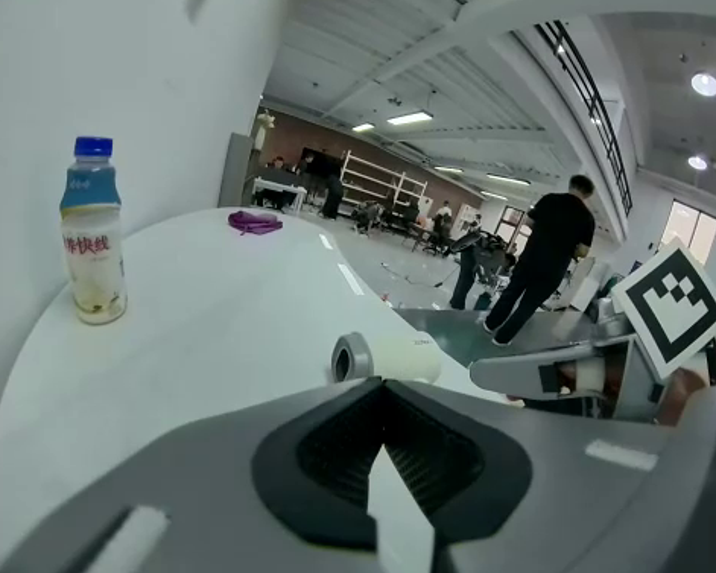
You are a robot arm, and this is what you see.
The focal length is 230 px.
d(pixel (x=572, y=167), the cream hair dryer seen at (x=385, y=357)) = 3.82 m
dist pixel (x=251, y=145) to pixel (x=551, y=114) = 2.76 m
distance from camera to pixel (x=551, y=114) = 1.47 m
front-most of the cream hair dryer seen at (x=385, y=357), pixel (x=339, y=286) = The cream hair dryer seen at (x=385, y=357)
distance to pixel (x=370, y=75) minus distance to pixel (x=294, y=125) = -1.99 m
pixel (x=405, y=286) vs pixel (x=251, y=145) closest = Pixel (x=251, y=145)
